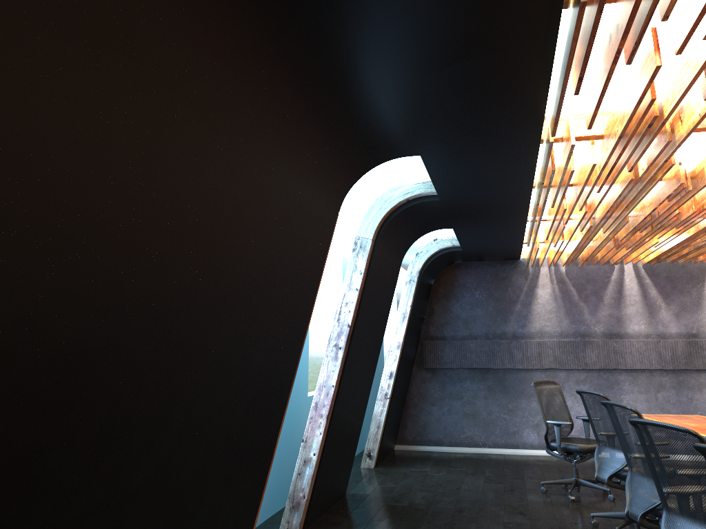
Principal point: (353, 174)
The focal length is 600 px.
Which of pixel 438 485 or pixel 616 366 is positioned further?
pixel 616 366

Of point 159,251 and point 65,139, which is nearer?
point 65,139

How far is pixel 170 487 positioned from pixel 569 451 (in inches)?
210

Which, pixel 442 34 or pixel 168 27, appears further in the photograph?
pixel 442 34

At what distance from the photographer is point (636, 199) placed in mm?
5601

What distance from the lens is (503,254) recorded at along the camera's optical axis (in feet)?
31.5

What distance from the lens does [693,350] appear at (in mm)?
9345

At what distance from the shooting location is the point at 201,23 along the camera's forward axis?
236cm

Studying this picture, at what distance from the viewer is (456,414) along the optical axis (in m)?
9.92

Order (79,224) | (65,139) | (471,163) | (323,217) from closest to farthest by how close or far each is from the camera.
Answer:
(65,139), (79,224), (323,217), (471,163)

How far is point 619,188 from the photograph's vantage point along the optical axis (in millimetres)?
5271

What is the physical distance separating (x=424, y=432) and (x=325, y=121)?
7.93 metres

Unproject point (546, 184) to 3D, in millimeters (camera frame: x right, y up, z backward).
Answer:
(1665, -89, -5205)

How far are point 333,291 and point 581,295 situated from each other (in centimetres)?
411

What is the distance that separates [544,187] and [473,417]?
5.86 meters

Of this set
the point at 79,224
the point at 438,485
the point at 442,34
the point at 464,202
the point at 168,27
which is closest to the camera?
the point at 79,224

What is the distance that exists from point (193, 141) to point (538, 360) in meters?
8.75

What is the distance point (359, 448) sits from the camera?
970 centimetres

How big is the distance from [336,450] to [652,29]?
4.98 meters

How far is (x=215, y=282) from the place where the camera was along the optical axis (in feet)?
9.79

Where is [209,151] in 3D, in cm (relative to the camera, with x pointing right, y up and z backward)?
(-64, 10, -270)

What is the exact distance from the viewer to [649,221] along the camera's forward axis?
6432mm

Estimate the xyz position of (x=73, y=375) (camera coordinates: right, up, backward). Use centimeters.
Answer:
(-98, -71, -212)
